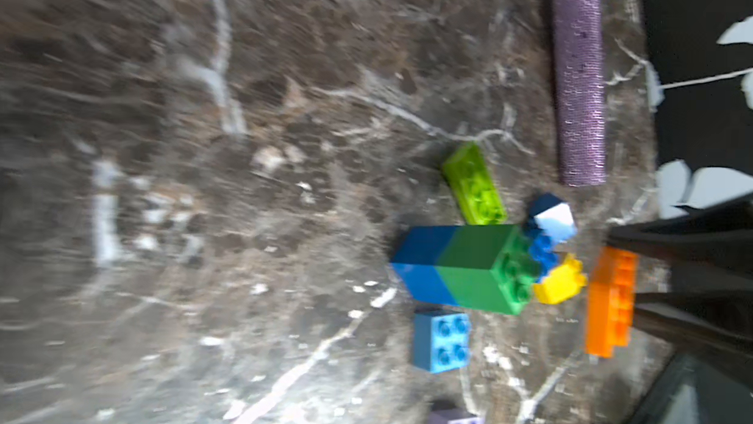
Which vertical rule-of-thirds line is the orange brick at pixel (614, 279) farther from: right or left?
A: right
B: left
B
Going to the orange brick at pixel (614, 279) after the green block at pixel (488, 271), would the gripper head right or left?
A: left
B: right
B
